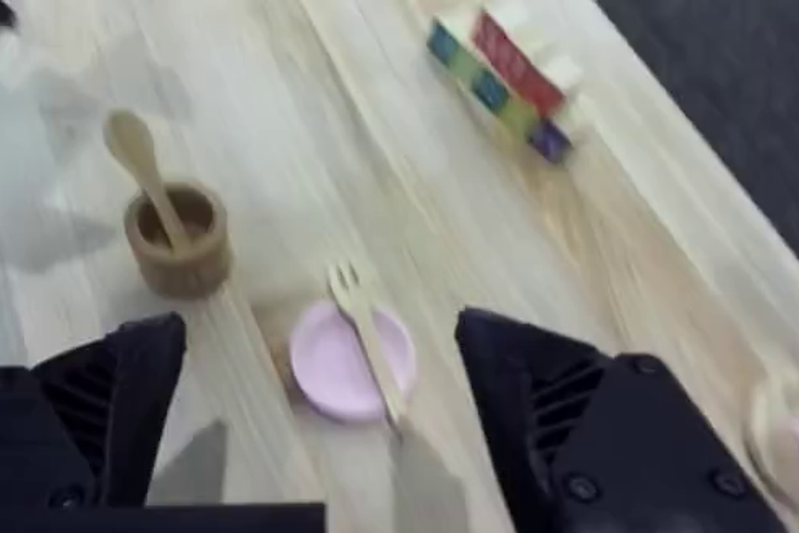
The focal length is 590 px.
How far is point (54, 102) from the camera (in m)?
0.438
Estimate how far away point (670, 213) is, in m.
0.460
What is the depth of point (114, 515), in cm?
10.5
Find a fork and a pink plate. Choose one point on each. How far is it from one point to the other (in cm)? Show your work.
Fork: at (350, 294), depth ~ 38.1 cm
Pink plate: at (329, 362), depth ~ 37.3 cm
Gap across the image ~ 4.5 cm
Depth gap = 38.1 - 37.3 = 0.8 cm
Total distance = sqrt(gap across the image**2 + depth gap**2) = sqrt(4.5**2 + 0.8**2) = 4.6 cm
